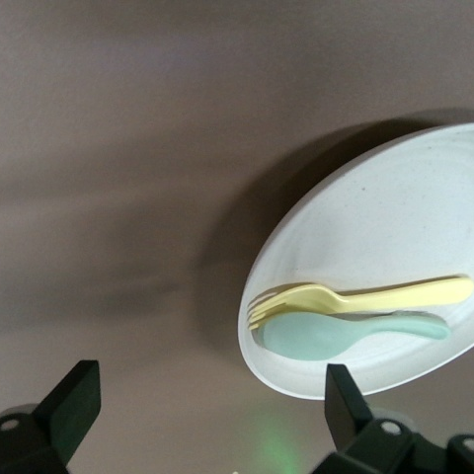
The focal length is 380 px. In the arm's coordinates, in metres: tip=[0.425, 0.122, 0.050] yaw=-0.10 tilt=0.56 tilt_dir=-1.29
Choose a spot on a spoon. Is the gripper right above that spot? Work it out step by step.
Spoon: at (300, 336)
Going straight down, the gripper lands at: (193, 292)
Offset right in the image ≈ 0.058 m
Offset up in the image ≈ -0.028 m
Image right, in the arm's axes = (cos(yaw), sin(yaw)) = (cos(-0.10), sin(-0.10)) = (0.995, -0.100)
Image up, in the arm's axes = (-sin(yaw), cos(yaw)) = (0.100, 0.995)
Move = offset right × image right + offset up × image up = 0.058 × (0.995, -0.100) + (-0.028) × (0.100, 0.995) = (0.055, -0.034) m
Goal = tip + move = (0.425, 0.122) + (0.055, -0.034) = (0.480, 0.088) m
Length of the move = √(0.055² + (-0.034)²) = 0.065 m
Lined up (within 0.02 m)? 0.065 ≥ 0.02, so no
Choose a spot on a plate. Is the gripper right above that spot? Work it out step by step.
Plate: at (441, 201)
Going straight down, the gripper lands at: (193, 292)
Offset right in the image ≈ 0.142 m
Offset up in the image ≈ 0.040 m
Image right, in the arm's axes = (cos(yaw), sin(yaw)) = (cos(-0.10), sin(-0.10)) = (0.995, -0.100)
Image up, in the arm's axes = (-sin(yaw), cos(yaw)) = (0.100, 0.995)
Move = offset right × image right + offset up × image up = 0.142 × (0.995, -0.100) + 0.040 × (0.100, 0.995) = (0.145, 0.026) m
Goal = tip + move = (0.425, 0.122) + (0.145, 0.026) = (0.570, 0.148) m
Length of the move = √(0.145² + 0.026²) = 0.147 m
Lined up (within 0.02 m)? 0.147 ≥ 0.02, so no
